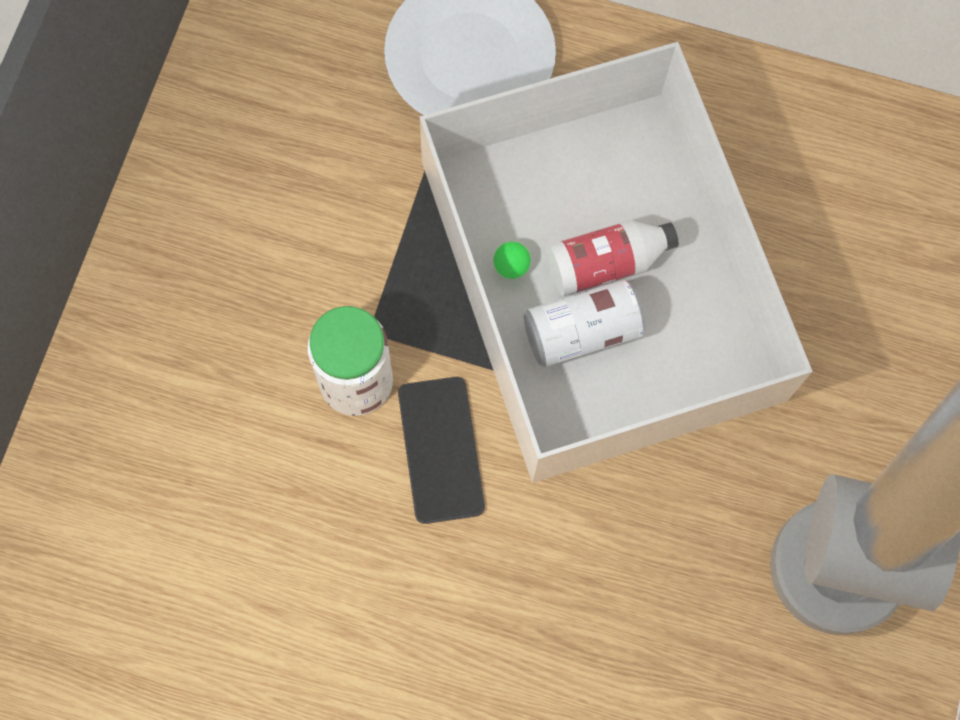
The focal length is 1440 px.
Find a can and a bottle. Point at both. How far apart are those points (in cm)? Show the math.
Can: at (584, 323), depth ≈ 155.9 cm
Bottle: at (607, 254), depth ≈ 158.8 cm
Difference across the image ≈ 8.2 cm
Depth difference = 158.8 − 155.9 = 2.9 cm
Total distance = √(difference across the image² + depth difference²) = √(8.2² + 2.9²) = 8.7 cm
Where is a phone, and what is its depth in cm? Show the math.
Position in the image: (441, 450)
Edge pixels: (430, 380), (451, 519)
Apparent size = √((451 − 430)² + (519 − 380)²) = 141 px
True size ≈ 15.6 cm
Distance = focal length × true size / apparent size = 1440 × 15.6 / 141 = 159.3 cm
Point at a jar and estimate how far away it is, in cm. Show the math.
Position in the image: (351, 360)
Edge pixels: (314, 372), (388, 348)
Apparent size = √((388 − 314)² + (372 − 348)²) = 78 px
True size ≈ 8.0 cm
Distance = focal length × true size / apparent size = 1440 × 8.0 / 78 = 147.7 cm
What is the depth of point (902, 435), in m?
1.599
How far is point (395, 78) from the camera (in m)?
1.692
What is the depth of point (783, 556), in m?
1.523
